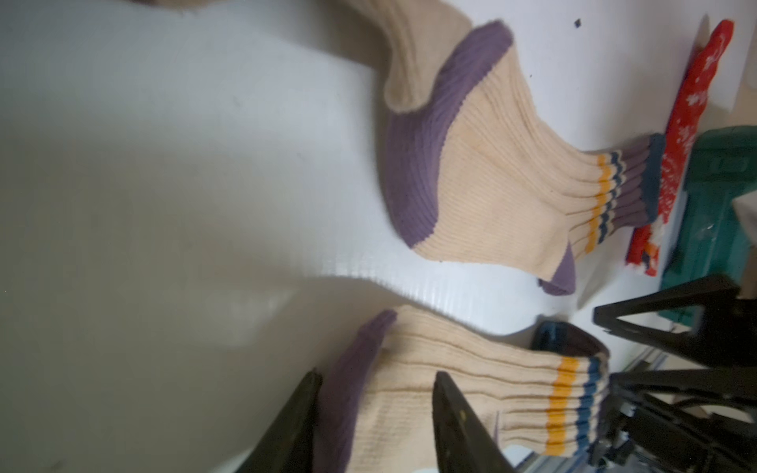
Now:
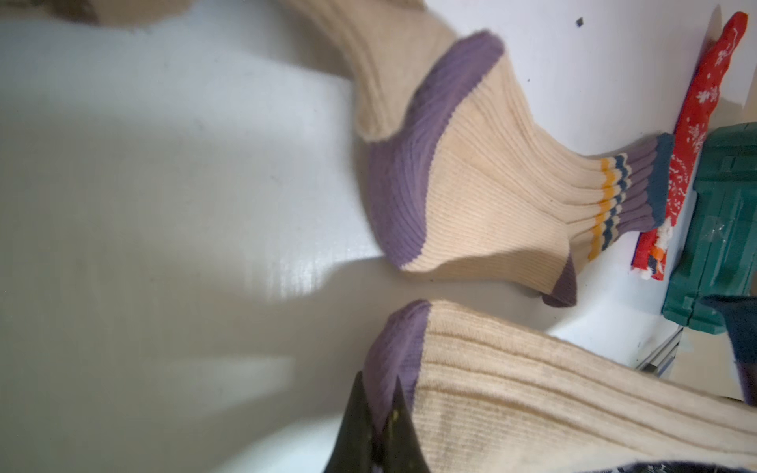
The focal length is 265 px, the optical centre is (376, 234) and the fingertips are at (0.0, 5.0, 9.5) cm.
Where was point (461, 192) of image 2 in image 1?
[469, 177]
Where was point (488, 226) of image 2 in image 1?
[493, 212]
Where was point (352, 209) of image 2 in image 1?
[369, 189]
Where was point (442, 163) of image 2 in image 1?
[452, 149]
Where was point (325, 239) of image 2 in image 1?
[344, 217]
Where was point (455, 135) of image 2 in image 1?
[465, 123]
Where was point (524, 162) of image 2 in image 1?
[527, 153]
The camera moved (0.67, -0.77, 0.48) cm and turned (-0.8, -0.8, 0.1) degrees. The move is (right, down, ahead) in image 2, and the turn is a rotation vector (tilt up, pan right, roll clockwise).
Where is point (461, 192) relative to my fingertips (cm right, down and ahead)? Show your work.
Same point in image 1: (469, 177)
Lens distortion: small
Corrected for the turn = (469, 177) rotated by (0.8, 0.8, -0.1) degrees = (473, 173)
Shift in y = 173 - 192 = -19 px
Pixels from centre = 173 - 234 = -61 px
Depth = (focal length × move down - pixels from centre × move ahead) / shift = (265 × (-0.77) - (-61) × 0.48) / (-19) = (-204.05 - (-29.28)) / (-19) = -174.77 / (-19) = 9.2 cm
Right of the camera = (x - centre x) × depth / focal length = (461 - 376) × 9.2 / 265 = 3.0 cm
Down from the camera = (y - centre y) × depth / focal length = (192 - 234) × 9.2 / 265 = -1.5 cm
From the fingertips = (right, down, depth) - fingertips = (3.0, -1.5, 9.2) - (0.0, 5.0, 9.5) = (3.0, -6.5, -0.3) cm
Between the fingers? no
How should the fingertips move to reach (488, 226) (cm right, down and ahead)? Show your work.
Same point in image 1: (493, 212)
Lens distortion: small
Corrected for the turn = (493, 212) rotated by (0.8, 0.8, -0.1) degrees = (498, 208)
Shift in y = 208 - 226 = -18 px
Pixels from centre = 208 - 234 = -26 px
Depth = (focal length × move down - pixels from centre × move ahead) / shift = (265 × (-0.77) - (-26) × 0.48) / (-18) = (-204.05 - (-12.48)) / (-18) = -191.57 / (-18) = 10.6 cm
Right of the camera = (x - centre x) × depth / focal length = (488 - 376) × 10.6 / 265 = 4.5 cm
Down from the camera = (y - centre y) × depth / focal length = (226 - 234) × 10.6 / 265 = -0.3 cm
From the fingertips = (right, down, depth) - fingertips = (4.5, -0.3, 10.6) - (0.0, 5.0, 9.5) = (4.5, -5.3, 1.1) cm
Between the fingers? no
